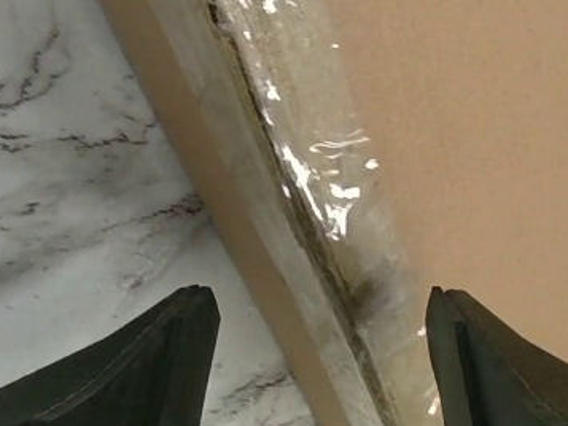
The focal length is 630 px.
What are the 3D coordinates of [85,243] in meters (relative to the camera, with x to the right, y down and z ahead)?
(-0.052, 0.008, 0.171)

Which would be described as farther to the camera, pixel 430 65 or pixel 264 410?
pixel 264 410

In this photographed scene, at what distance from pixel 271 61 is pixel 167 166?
74 mm

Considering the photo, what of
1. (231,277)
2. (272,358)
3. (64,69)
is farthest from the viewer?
(272,358)

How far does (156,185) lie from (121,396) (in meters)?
0.10

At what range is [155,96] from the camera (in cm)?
16.4

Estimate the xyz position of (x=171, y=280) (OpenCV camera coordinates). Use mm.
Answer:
(-33, 20, 190)

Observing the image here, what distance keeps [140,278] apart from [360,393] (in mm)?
70

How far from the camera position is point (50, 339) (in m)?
0.17

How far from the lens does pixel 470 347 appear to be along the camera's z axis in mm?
105

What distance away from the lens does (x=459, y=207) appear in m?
0.16

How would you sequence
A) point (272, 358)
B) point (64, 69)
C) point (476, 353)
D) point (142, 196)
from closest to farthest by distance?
point (476, 353) → point (64, 69) → point (142, 196) → point (272, 358)

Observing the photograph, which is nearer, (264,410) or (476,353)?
(476,353)

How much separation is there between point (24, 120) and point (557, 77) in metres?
0.14

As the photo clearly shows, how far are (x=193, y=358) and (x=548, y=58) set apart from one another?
122 millimetres

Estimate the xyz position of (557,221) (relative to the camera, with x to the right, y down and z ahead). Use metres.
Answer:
(0.088, 0.003, 0.193)

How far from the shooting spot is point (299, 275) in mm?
147

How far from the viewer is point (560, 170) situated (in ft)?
0.61

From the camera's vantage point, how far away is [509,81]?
0.16 meters

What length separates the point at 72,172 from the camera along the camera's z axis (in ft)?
0.54

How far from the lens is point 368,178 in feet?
0.44

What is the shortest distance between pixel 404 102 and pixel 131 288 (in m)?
0.10

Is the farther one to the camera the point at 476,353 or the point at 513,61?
the point at 513,61
